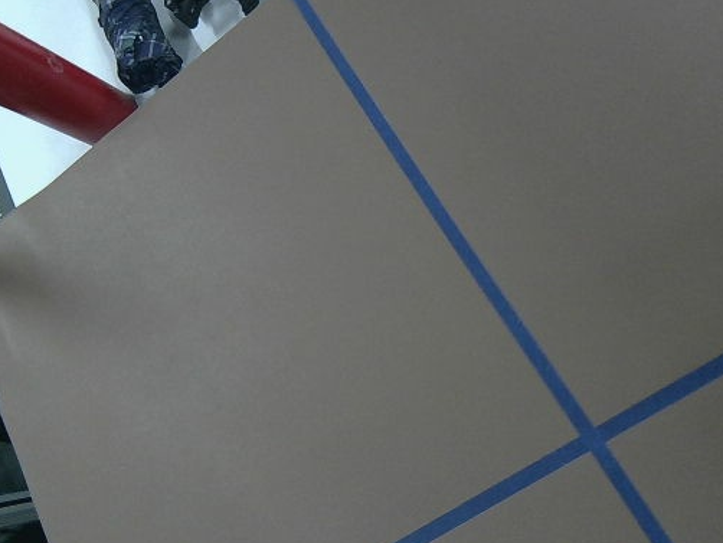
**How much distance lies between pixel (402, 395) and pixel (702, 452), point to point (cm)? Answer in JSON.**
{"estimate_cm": 17.7}

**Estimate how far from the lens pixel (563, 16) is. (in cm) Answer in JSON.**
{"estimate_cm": 43.7}

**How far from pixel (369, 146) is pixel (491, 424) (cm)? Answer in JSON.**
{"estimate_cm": 20.7}

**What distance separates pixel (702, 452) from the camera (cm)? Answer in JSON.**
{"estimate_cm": 37.2}

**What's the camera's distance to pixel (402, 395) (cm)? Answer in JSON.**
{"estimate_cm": 43.8}

